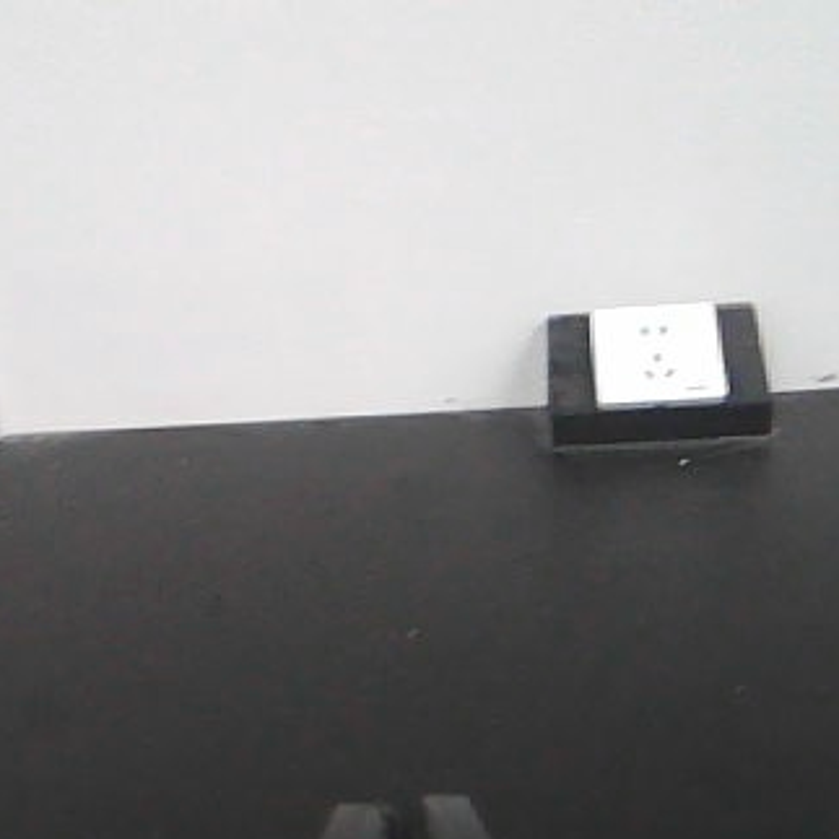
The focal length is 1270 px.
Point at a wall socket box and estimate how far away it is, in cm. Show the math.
Location: (655, 357)
Endpoints: (594, 359), (724, 351)
Span in pixels = sqrt((724 - 594)^2 + (359 - 351)^2) = 130 px
Real span: about 8.7 cm
Distance from the camera = focal length * real span / span in pixels = 1270 * 8.7 / 130 = 85.0 cm
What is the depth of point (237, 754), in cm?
56.6
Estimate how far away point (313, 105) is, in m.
0.865
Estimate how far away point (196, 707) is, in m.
0.606
